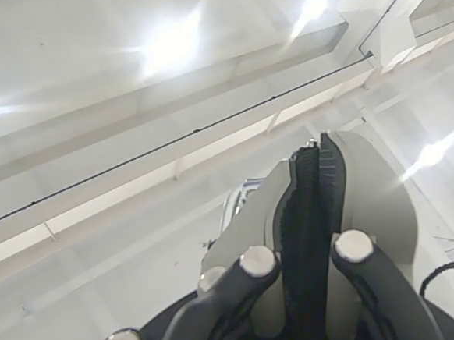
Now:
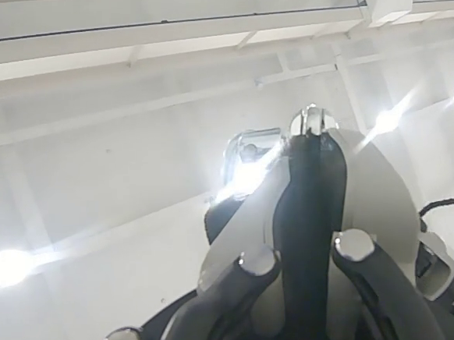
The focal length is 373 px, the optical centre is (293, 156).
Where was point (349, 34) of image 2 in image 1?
[365, 86]
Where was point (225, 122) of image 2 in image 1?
hidden
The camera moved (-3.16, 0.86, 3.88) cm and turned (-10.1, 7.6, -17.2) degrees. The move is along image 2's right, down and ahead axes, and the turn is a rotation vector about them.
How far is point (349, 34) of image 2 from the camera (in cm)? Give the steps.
Match in image 1: (365, 86)
Lens distortion: small
Without the rotation = (365, 86) rotated by (10.1, -7.6, 17.2) degrees = (345, 36)
Disparity in x = 345 - 349 = -4 px, too small to triangulate
Depth ≈ 471.0 cm
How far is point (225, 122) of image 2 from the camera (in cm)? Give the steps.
Match in image 1: hidden, so can't triangulate
Depth ≈ 371.9 cm
